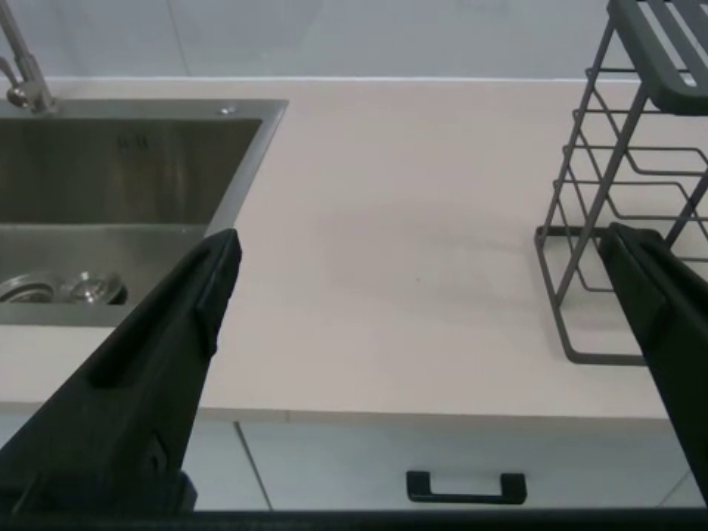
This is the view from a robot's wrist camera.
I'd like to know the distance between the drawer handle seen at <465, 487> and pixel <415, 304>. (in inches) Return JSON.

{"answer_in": 6.8}

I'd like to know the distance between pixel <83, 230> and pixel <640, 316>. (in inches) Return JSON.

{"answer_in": 31.6}

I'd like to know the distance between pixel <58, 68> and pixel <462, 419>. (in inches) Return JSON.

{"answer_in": 31.9}

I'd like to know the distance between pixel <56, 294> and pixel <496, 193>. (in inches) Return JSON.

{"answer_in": 22.4}

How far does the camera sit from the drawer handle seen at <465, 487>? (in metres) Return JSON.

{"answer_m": 0.418}

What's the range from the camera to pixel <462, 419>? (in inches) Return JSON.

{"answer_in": 12.9}

